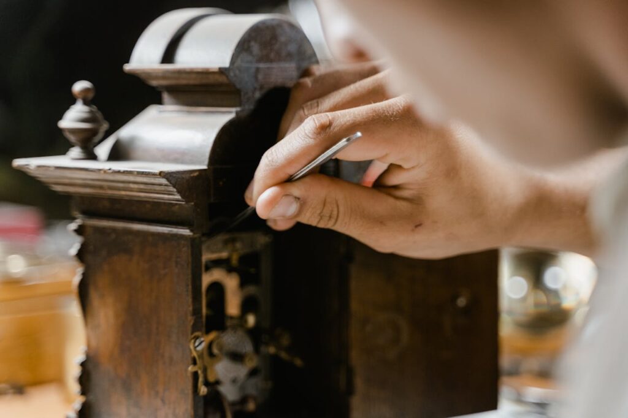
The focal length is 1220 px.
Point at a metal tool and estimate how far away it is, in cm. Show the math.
Pixel: (294, 178)
Endpoints: (211, 235), (361, 133)
Size in the image = √((361 - 211)² + (235 - 133)²) = 181 px
True size ≈ 8.0 cm
Depth = focal length × true size / size in the image = 1220 × 8.0 / 181 = 53.9 cm
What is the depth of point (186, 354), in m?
0.582
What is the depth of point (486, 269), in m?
0.708
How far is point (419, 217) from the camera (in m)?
0.601
